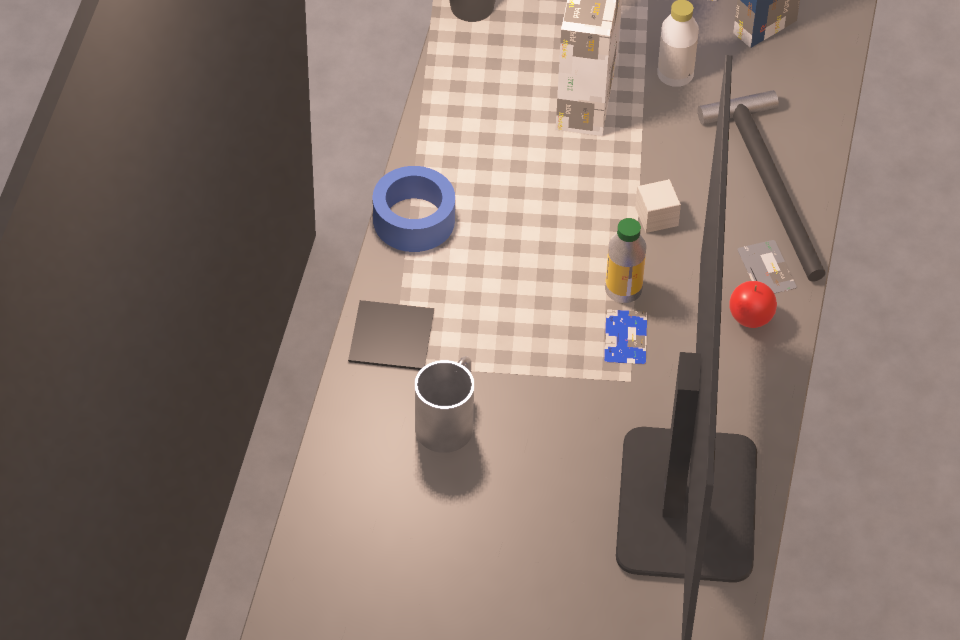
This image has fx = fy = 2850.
[request] What's the camera's distance to the spot at pixel 775,196 (m)?
[reply] 3.86
[request] What's the camera's distance to the hammer @ 769,172 (m)?
[reply] 3.88
[request] What's the camera's distance to the box @ 587,64 (m)?
[reply] 3.84
[request] What's the camera's distance to the spot at pixel 416,234 (m)?
[reply] 3.79
[request] What's the camera's distance to the spot at pixel 567,66 (m)?
[reply] 3.85
[request] What's the camera's distance to the card @ 625,336 (m)?
[reply] 3.74
[request] For this image, determine the depth of the spot at pixel 490,7. Measure in m.
[reply] 4.07
